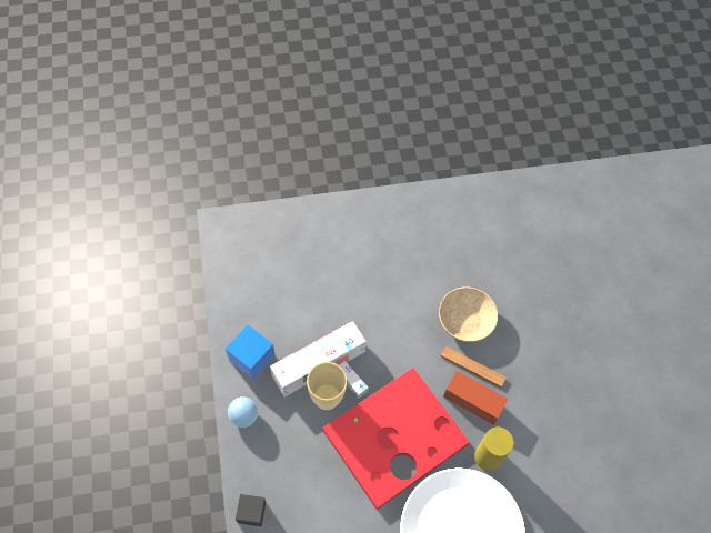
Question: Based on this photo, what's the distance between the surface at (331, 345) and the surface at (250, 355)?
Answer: 10.9 centimetres.

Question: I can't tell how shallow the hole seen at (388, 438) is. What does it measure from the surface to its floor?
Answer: 0.6 centimetres.

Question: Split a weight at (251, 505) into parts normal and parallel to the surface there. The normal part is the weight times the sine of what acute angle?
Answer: 90°.

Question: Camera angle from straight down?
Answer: 27°.

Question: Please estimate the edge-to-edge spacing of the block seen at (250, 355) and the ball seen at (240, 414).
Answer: 3.2 centimetres.

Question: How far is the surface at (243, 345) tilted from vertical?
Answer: 90°.

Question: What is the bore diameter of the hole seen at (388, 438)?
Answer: 3.0 centimetres.

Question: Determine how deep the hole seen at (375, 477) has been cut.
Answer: 0.4 centimetres.

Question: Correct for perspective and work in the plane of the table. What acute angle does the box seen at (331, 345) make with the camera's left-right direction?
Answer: 31°.

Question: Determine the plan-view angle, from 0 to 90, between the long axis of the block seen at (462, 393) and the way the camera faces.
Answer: 63°.

